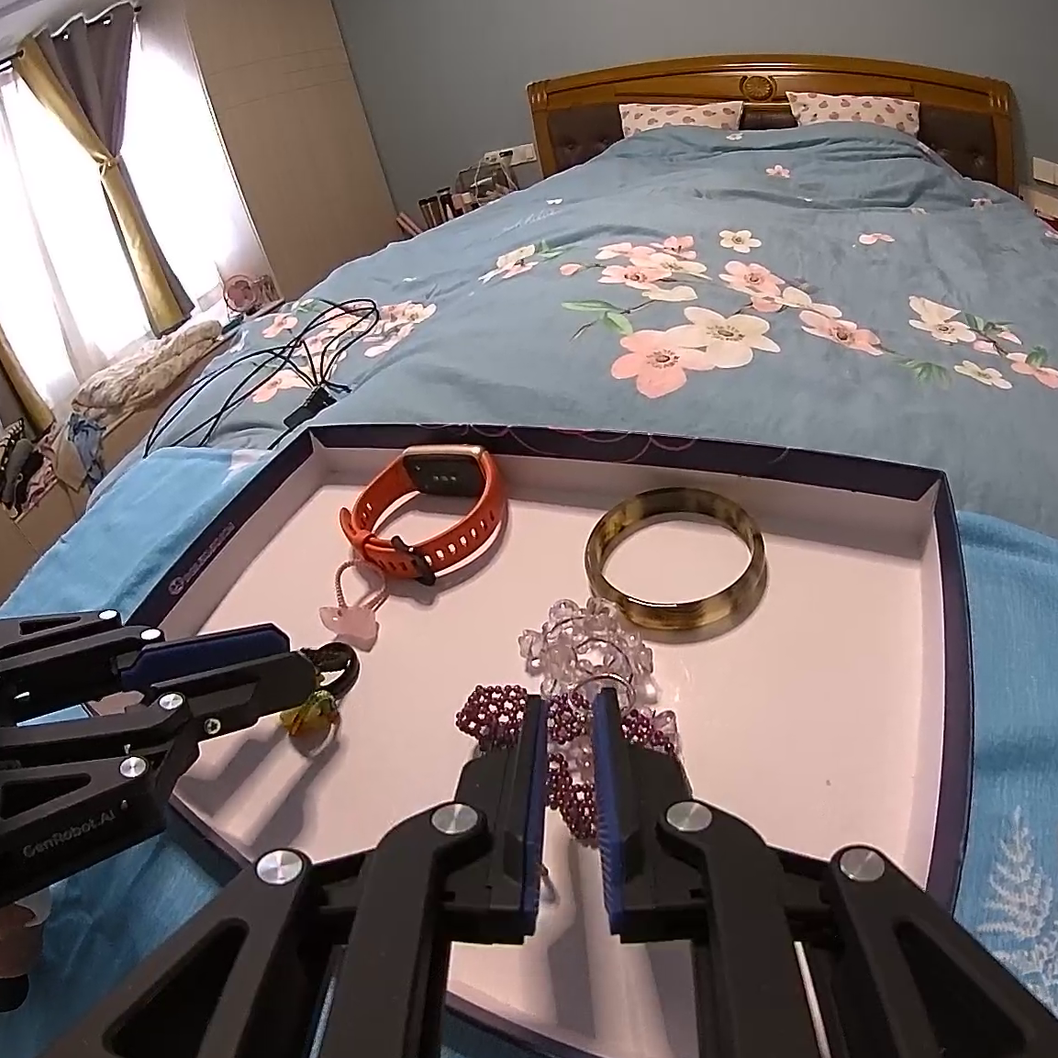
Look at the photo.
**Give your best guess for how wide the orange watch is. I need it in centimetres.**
6.4 cm.

